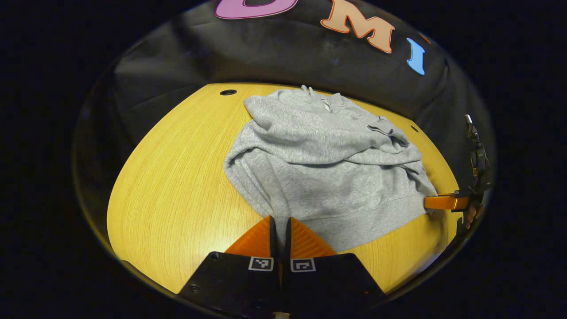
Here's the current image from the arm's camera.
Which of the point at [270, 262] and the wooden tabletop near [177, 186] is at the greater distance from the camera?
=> The wooden tabletop near [177, 186].
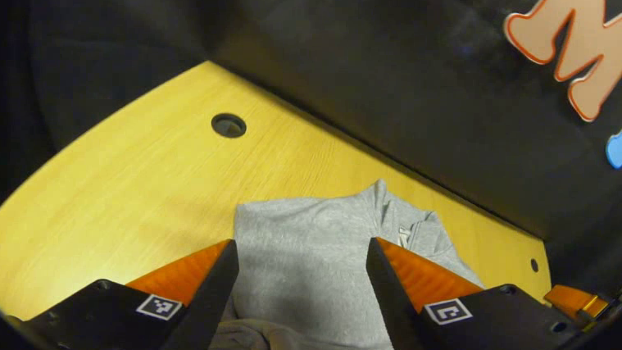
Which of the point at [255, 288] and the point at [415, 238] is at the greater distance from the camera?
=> The point at [415, 238].
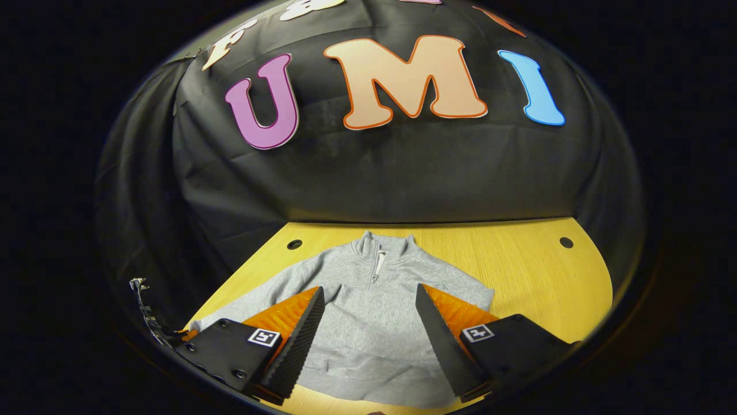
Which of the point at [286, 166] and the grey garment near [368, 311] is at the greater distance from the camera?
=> The point at [286, 166].
